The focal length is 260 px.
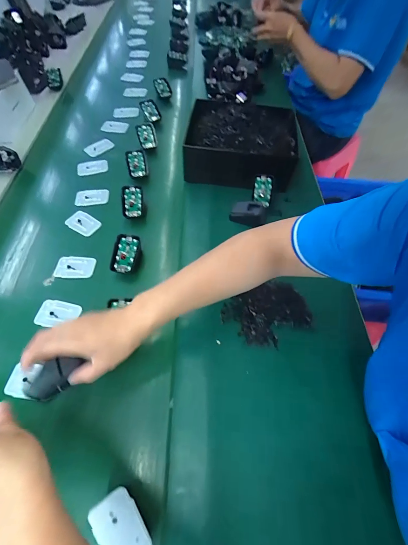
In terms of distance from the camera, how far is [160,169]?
2.008 ft

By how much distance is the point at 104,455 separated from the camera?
13.61 inches

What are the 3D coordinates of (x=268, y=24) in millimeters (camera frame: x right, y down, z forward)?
(187, -714, 751)

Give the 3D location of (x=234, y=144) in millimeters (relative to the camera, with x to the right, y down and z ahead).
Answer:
(62, -259, 528)

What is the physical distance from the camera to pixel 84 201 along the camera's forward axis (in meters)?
0.560

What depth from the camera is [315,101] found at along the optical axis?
0.876 meters

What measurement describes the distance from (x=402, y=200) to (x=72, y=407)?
456 millimetres

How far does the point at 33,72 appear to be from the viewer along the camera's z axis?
76.8 centimetres

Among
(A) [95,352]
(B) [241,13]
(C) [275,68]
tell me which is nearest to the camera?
(A) [95,352]

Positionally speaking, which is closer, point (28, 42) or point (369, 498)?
point (369, 498)

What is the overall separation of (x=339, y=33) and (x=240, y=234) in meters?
0.756

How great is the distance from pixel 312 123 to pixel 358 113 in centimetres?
18.5

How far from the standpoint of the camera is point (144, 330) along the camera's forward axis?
11.88 inches

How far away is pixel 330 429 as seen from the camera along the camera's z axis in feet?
1.120

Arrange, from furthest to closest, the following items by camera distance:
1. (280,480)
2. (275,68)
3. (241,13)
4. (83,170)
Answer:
(241,13), (275,68), (83,170), (280,480)

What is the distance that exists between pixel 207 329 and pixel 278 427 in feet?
0.535

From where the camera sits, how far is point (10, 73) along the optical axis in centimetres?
65.4

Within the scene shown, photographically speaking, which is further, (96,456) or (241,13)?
(241,13)

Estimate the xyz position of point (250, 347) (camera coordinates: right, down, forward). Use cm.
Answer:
(7.1, 11.3, 39.6)

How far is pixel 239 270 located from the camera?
1.111 ft

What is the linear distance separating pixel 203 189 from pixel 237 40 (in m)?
0.764

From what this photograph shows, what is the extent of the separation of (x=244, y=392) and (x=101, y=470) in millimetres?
212
